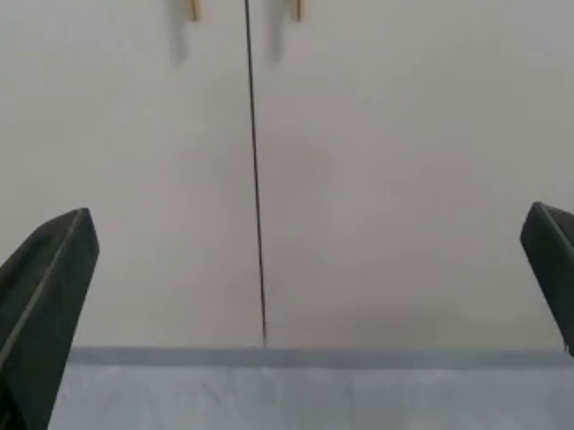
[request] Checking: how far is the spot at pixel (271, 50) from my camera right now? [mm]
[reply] It's about 502 millimeters away.
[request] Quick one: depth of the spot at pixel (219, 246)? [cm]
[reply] Around 65.6 centimeters.
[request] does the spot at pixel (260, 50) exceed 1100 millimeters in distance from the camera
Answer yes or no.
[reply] no
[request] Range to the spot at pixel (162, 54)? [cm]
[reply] The camera is 50.2 centimeters from the spot at pixel (162, 54).
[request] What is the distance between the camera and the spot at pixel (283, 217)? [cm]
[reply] 62.9 centimeters.
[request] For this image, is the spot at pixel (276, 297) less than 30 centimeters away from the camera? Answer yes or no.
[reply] no
